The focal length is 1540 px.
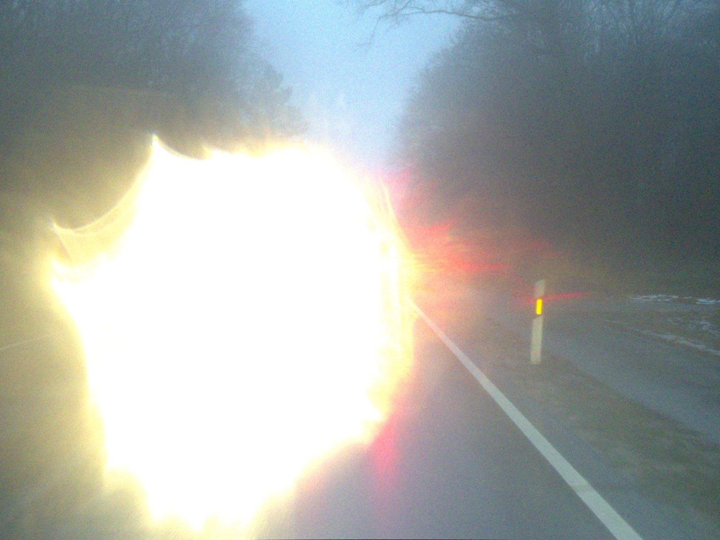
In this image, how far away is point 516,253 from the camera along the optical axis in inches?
757

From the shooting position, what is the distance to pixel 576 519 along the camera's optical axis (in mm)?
8670

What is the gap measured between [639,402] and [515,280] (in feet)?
13.3

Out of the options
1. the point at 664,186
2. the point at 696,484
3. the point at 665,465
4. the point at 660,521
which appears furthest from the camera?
the point at 664,186

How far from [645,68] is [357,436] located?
33629mm

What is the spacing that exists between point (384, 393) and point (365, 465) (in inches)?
43.6

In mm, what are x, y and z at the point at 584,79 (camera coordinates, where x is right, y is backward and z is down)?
(8618, -59029, -7258)

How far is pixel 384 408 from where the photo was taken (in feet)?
75.3

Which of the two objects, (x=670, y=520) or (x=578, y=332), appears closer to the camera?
(x=670, y=520)

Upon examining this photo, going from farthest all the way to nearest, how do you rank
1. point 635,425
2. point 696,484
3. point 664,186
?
point 664,186 → point 635,425 → point 696,484

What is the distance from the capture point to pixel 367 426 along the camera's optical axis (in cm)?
2290

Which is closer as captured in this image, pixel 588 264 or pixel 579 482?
pixel 579 482

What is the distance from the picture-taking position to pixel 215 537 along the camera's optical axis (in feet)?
26.2

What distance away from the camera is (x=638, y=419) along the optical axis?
13622 mm

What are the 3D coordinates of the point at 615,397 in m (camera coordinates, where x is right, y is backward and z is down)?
(2.49, -14.99, 1.23)

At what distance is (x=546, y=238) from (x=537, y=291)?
2.30ft

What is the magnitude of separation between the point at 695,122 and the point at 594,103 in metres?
6.24

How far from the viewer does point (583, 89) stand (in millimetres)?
59383

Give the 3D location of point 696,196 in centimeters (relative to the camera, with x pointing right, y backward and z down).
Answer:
(1171, -5356, -253)

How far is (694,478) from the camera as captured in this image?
989 centimetres

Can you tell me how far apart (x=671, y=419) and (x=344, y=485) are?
389 inches

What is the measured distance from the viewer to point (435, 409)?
23094 mm
